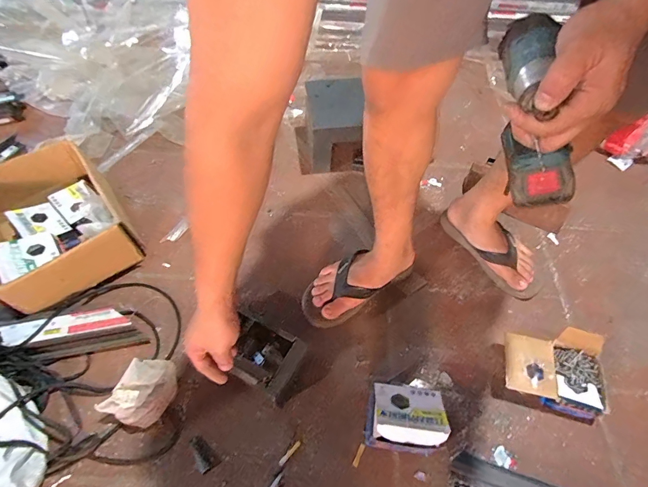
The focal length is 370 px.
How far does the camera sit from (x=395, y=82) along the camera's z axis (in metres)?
0.457

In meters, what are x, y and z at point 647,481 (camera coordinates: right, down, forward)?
(0.600, 0.441, 0.677)

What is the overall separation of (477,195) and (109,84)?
3.750 ft

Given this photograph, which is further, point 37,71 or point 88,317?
point 37,71

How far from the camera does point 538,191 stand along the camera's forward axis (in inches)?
19.68

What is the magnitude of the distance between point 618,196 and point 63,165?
1.531 metres

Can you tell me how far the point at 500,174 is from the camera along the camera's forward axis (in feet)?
2.246

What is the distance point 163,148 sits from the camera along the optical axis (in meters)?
1.090

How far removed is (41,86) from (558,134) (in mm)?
1503

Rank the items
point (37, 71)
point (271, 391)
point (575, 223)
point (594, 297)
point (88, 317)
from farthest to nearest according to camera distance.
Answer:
point (37, 71)
point (575, 223)
point (594, 297)
point (88, 317)
point (271, 391)

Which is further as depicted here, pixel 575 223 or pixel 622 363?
pixel 575 223

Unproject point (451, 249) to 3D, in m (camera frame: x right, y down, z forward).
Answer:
(0.318, 0.014, 0.913)

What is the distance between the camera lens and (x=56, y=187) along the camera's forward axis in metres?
0.967

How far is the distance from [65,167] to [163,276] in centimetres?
42.0

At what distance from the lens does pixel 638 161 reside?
43.36 inches

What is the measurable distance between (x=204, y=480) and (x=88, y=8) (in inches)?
65.53

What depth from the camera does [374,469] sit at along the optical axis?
2.201ft

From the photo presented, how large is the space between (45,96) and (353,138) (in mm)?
1037

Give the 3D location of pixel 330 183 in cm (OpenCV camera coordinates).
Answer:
(1.8, -16.9, 103.1)

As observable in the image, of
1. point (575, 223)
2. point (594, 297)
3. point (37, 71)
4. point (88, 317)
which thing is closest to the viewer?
point (88, 317)

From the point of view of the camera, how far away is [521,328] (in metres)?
0.808

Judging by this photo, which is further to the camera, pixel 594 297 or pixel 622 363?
pixel 594 297

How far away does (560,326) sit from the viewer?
2.683 ft
